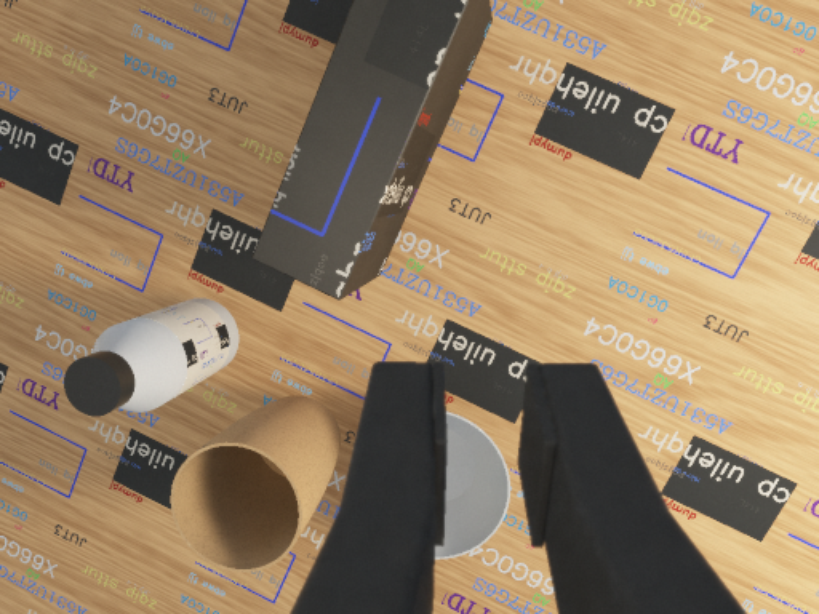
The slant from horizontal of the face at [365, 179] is 0 degrees.
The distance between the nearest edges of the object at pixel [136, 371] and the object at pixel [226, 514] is 32 mm.
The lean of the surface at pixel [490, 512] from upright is 29 degrees.
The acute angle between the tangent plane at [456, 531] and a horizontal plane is 57 degrees.
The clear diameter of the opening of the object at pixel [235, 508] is 67 mm.
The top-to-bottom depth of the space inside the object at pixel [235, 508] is 99 mm.
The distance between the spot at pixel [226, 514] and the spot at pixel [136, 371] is 104 mm.
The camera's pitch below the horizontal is 77 degrees.
